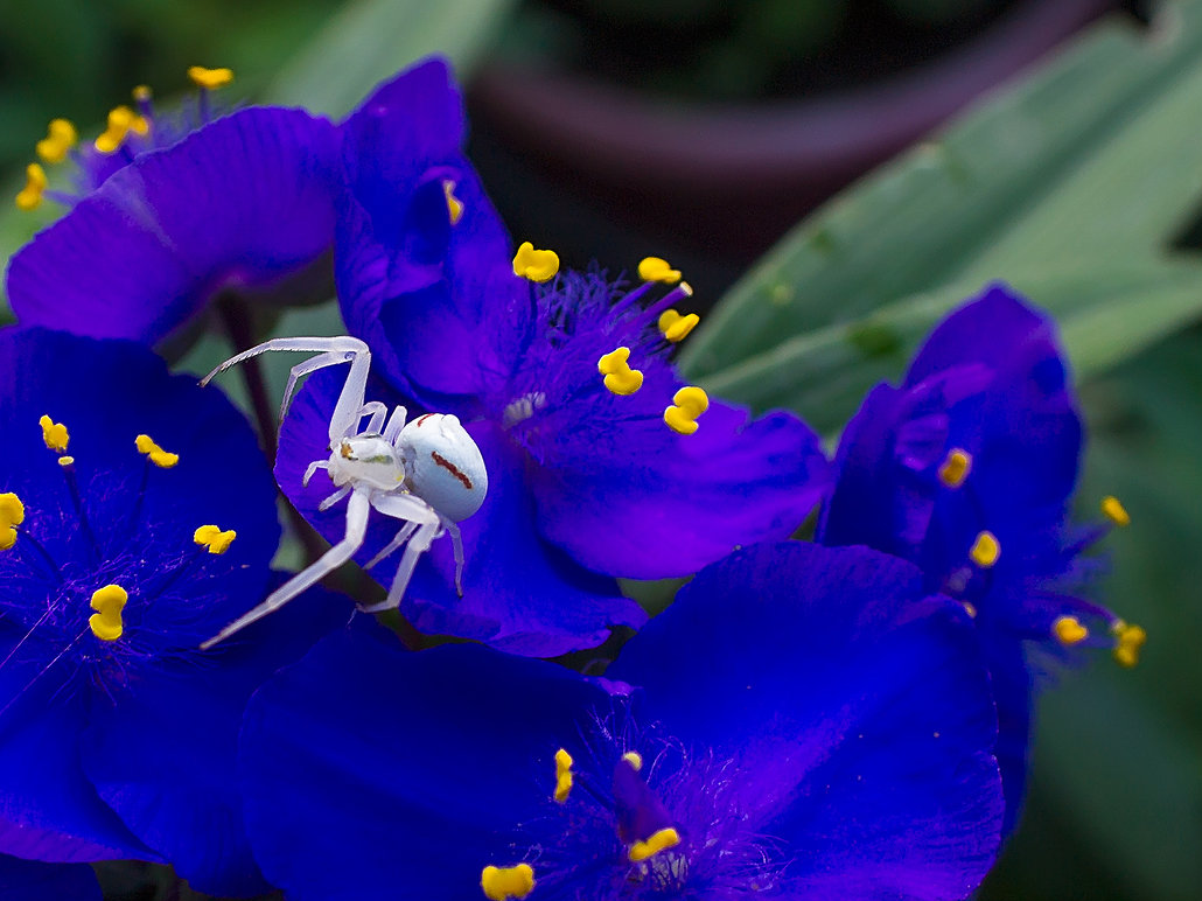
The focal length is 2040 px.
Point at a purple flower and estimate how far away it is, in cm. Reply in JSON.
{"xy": [533, 398], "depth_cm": 12.3}
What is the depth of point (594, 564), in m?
0.12
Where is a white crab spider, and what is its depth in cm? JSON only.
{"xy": [377, 472], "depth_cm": 11.1}
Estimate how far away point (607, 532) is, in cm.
11.8
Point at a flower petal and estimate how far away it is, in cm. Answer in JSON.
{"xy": [836, 727], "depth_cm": 11.0}
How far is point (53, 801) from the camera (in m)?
0.11
